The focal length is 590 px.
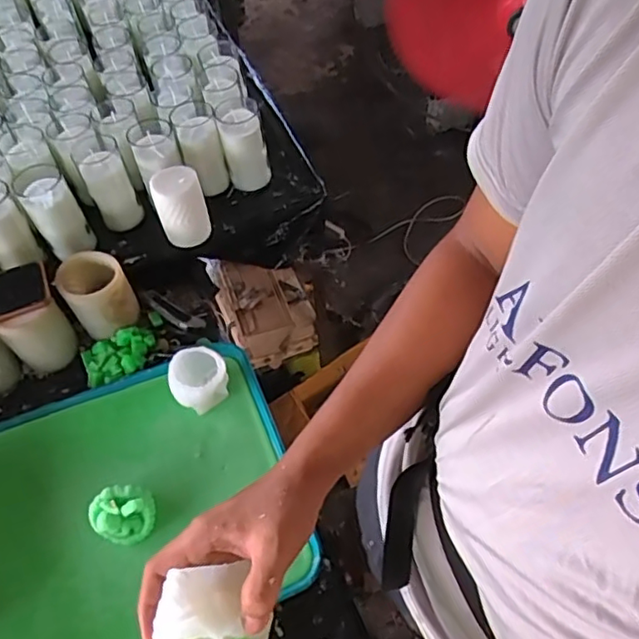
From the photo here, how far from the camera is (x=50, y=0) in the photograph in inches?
42.54

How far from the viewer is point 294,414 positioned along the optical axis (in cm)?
135.1

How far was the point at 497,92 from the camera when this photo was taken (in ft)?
1.240

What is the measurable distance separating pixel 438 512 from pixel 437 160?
1826 mm

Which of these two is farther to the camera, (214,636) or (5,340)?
(5,340)

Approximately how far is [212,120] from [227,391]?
15.70 inches

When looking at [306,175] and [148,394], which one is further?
[306,175]

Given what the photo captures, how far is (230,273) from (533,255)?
3.281ft

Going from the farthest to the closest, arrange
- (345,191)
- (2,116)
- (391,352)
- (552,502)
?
(345,191) > (2,116) > (391,352) > (552,502)

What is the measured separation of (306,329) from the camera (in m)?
1.244

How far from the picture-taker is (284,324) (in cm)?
122.0

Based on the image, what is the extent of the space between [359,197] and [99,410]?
1.362m

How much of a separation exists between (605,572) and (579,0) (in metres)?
0.281

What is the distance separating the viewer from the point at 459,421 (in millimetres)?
403

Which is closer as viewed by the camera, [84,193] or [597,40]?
[597,40]

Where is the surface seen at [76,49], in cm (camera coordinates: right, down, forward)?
(-41.8, -46.5, 101.0)

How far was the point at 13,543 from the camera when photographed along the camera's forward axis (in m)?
0.691

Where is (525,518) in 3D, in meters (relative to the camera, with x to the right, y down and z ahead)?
(0.120, 0.116, 0.342)

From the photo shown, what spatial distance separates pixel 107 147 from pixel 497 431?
2.346ft

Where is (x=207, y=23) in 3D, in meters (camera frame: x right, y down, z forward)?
(-0.201, -0.531, 1.053)

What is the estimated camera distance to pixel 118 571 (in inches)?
26.30

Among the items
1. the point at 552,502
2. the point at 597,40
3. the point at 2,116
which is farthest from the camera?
the point at 2,116

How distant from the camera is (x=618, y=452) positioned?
29.1cm
